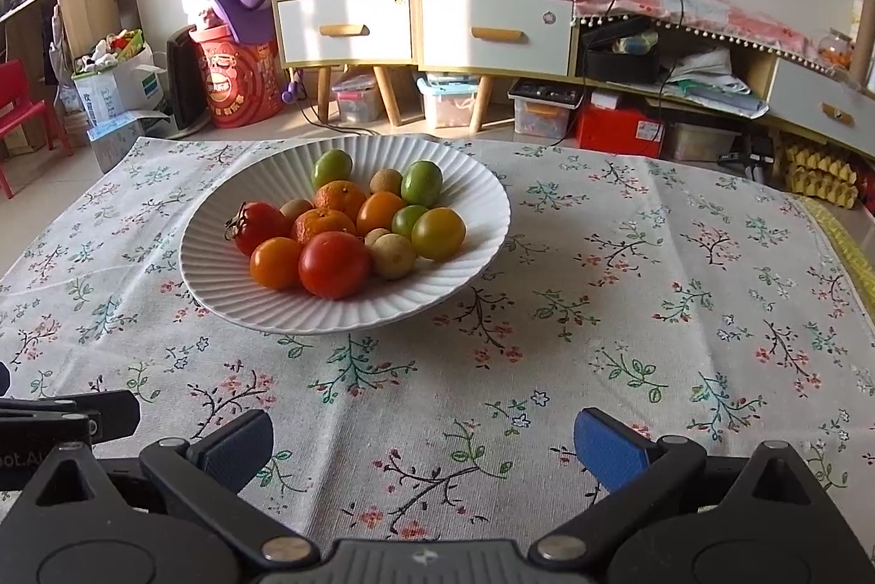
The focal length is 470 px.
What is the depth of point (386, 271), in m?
0.255
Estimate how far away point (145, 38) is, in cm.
135.7
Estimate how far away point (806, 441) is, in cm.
18.1
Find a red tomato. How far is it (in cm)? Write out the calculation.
Position in the image: (334, 264)
Opposite edges: (299, 265), (370, 265)
Size in the image = 370 - 299 = 71 px
True size ≈ 3.8 cm
Depth = focal length × true size / size in the image = 470 × 3.8 / 71 = 25.2 cm
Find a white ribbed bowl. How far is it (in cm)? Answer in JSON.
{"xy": [215, 270], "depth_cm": 25.8}
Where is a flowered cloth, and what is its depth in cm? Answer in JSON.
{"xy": [669, 298], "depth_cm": 26.6}
